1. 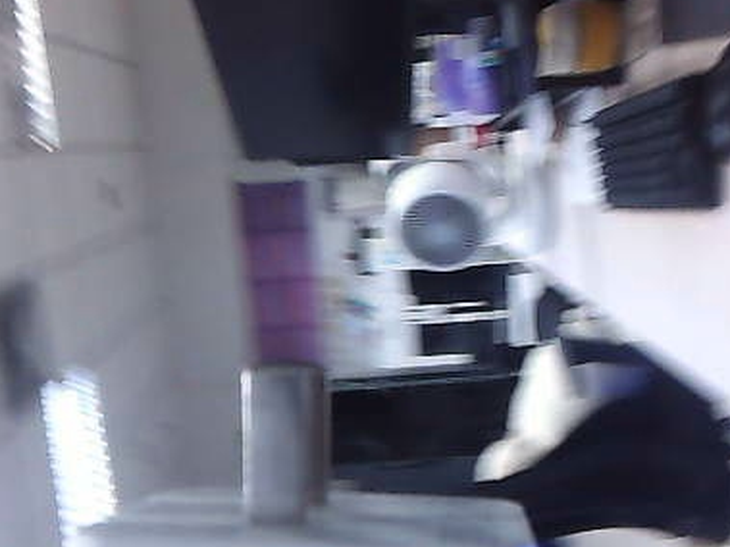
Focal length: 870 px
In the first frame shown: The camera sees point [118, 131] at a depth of 5.29 m.
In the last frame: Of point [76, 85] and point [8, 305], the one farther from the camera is point [76, 85].
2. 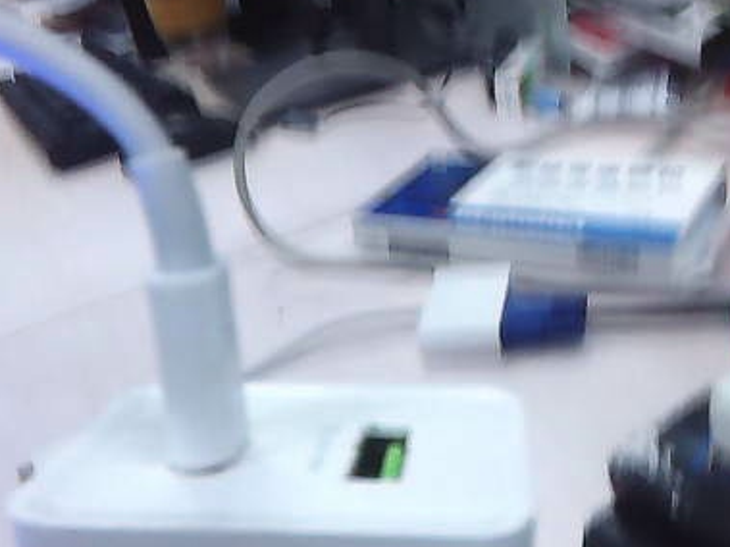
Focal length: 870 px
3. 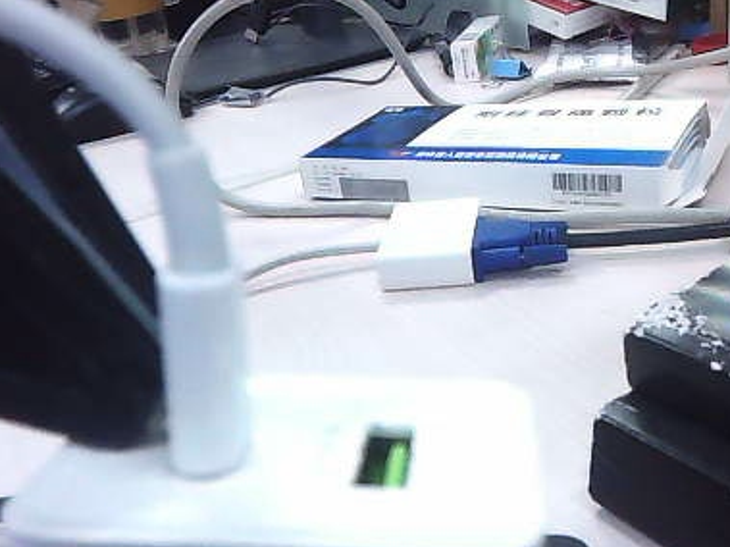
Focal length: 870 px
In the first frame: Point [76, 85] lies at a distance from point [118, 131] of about 0.56 m.
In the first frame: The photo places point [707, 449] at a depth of 1.91 m.
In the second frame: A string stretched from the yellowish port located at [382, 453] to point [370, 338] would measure 0.36 m.
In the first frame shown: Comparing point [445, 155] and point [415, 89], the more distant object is point [445, 155].
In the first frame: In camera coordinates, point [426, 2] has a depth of 1.44 m.
